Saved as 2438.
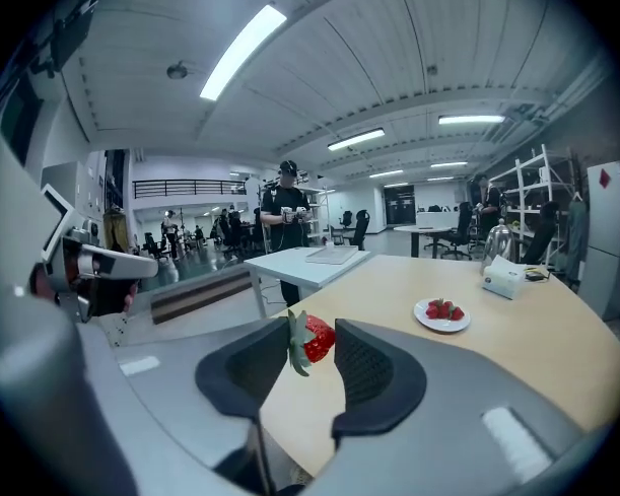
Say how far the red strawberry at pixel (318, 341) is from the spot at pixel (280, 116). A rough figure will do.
3.1m
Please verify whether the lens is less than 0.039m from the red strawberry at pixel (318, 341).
no
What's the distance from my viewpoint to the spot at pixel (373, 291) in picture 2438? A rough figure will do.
0.5m
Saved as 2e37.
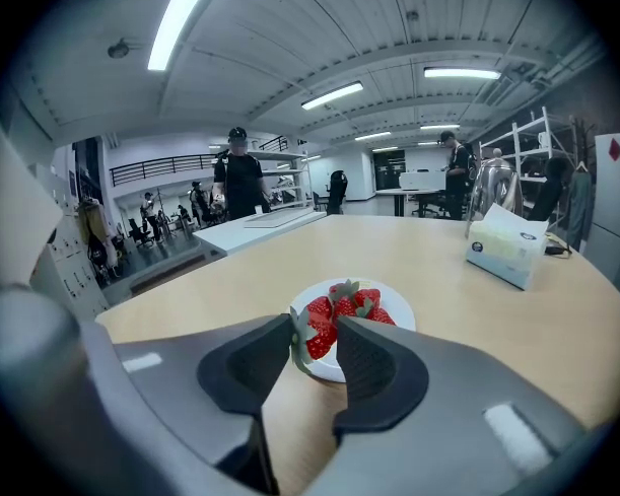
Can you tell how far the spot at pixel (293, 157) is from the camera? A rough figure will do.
3.6m
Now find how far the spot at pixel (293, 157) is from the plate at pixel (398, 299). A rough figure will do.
4.3m
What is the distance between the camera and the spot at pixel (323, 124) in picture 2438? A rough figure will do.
2.3m
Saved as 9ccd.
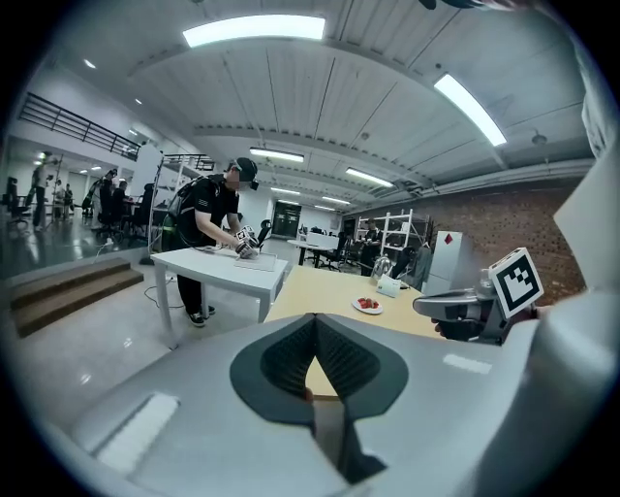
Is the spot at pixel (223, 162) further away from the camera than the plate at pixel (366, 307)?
yes
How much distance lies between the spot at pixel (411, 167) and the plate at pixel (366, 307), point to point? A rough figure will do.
3.5m
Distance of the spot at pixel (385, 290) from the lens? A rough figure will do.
0.8m
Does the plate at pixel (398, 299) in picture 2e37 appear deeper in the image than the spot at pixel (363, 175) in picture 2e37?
no
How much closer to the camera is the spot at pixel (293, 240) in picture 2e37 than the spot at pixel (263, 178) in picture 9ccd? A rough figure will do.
4.3m
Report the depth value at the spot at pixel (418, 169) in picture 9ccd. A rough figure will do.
2.7m
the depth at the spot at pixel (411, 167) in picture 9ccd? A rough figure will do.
2.7m
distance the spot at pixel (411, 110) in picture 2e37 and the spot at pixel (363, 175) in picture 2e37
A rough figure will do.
2.3m
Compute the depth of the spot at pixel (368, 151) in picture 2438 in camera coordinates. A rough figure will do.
3.7m
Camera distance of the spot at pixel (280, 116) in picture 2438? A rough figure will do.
2.1m
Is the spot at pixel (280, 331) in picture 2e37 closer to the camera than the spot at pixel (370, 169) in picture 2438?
yes
